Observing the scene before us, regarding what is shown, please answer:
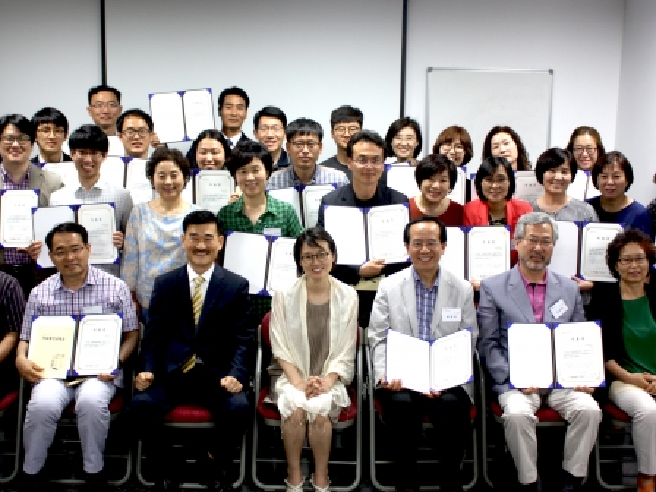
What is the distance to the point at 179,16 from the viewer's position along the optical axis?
21.7ft

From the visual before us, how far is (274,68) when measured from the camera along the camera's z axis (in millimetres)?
6793

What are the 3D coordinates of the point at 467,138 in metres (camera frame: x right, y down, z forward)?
(1.03, -0.79, 5.25)

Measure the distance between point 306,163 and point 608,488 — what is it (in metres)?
2.53

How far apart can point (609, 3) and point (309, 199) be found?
14.2 ft

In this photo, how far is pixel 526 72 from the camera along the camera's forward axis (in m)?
7.00

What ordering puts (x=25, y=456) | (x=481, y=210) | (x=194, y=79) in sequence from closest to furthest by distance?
(x=25, y=456)
(x=481, y=210)
(x=194, y=79)

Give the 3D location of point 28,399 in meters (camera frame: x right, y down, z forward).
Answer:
(-1.63, 0.83, 3.82)

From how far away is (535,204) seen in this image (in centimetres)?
458

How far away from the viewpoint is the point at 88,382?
3.68m

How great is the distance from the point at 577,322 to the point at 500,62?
393 centimetres

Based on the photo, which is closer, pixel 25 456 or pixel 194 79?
pixel 25 456

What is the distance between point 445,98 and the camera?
696 centimetres

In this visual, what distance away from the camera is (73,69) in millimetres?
6679

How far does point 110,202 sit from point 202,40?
3.07m

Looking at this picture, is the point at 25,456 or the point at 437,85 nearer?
the point at 25,456

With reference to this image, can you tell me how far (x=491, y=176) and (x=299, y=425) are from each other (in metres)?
1.85

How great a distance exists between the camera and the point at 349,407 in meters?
3.70

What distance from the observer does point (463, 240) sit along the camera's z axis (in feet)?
13.5

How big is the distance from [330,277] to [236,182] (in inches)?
36.0

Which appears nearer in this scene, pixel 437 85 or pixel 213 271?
pixel 213 271

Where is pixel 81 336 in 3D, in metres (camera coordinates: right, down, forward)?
(-1.31, 0.48, 3.73)

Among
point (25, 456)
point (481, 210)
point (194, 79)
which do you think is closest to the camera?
point (25, 456)
